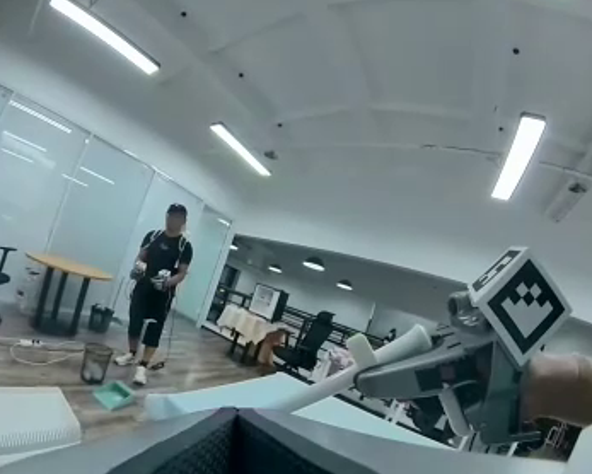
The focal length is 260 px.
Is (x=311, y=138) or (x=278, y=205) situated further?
(x=278, y=205)

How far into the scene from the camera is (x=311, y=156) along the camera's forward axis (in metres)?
4.610

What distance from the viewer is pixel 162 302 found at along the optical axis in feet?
6.734

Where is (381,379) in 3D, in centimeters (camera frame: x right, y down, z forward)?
(8.3, 12.4, 21.4)

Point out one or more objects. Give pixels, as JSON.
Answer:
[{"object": "pan", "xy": [26, 418]}]

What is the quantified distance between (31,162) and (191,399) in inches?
128.08

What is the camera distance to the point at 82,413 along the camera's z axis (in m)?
0.962

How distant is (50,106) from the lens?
6.779 ft

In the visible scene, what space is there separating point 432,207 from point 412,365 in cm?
428.4

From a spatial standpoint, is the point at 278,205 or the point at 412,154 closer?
the point at 412,154

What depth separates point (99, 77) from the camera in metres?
2.566

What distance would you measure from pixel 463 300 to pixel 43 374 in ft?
7.309

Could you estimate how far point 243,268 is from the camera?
19.086ft

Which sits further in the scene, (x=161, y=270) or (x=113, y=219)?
(x=113, y=219)

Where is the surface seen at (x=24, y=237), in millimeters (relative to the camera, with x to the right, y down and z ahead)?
(-2959, -134, 1903)

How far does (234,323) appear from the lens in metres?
3.386

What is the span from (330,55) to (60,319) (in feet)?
13.994

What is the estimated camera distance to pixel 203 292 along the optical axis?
15.177ft
